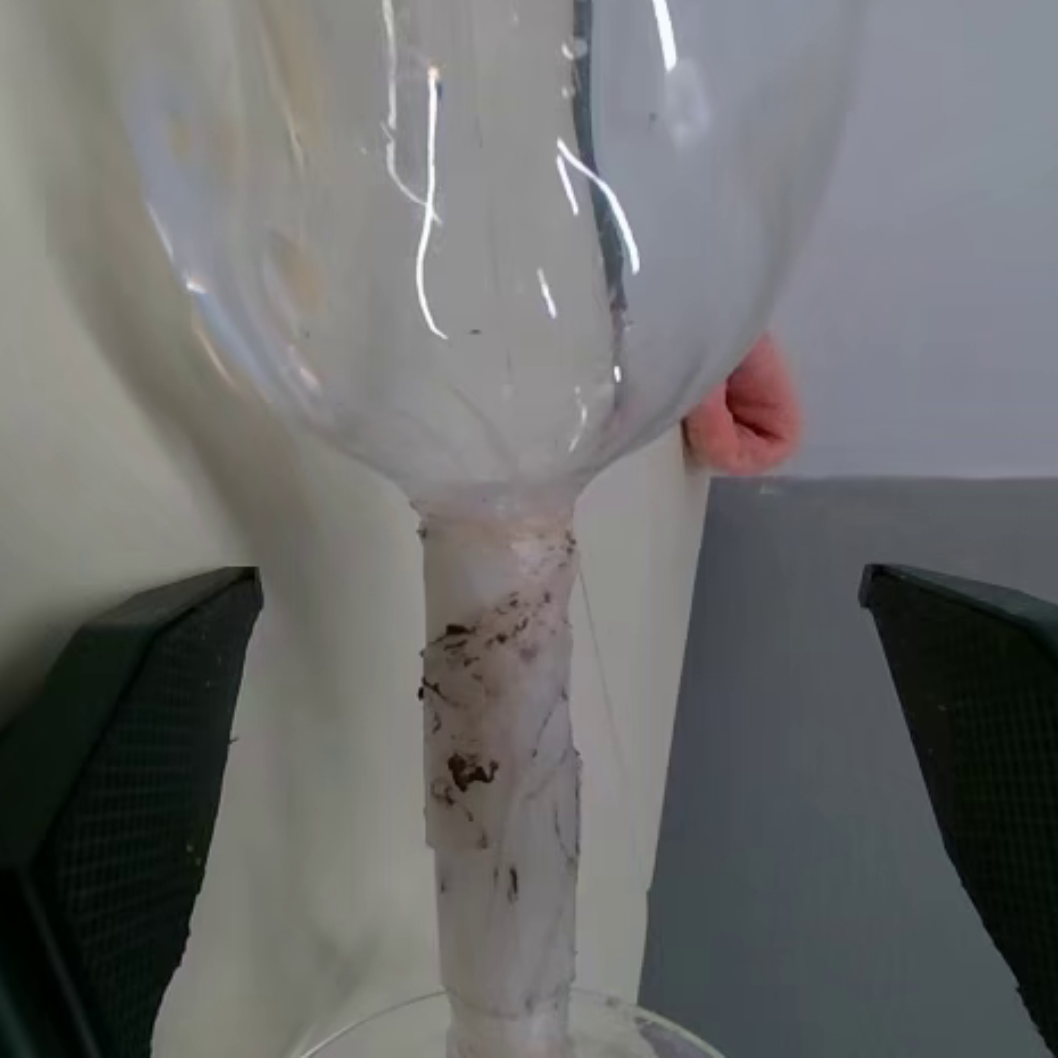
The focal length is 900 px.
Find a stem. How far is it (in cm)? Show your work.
Position in the image: (501, 765)
Opposite edges: (425, 781), (578, 778)
Size in the image = sqrt((578 - 425)**2 + (781 - 778)**2) = 153 px
Real size ~ 1.7 cm
Depth = focal length * real size / size in the image = 900 * 1.7 / 153 = 10.0 cm
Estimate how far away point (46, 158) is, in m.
0.087
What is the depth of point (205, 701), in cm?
8.4
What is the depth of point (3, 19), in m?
0.083
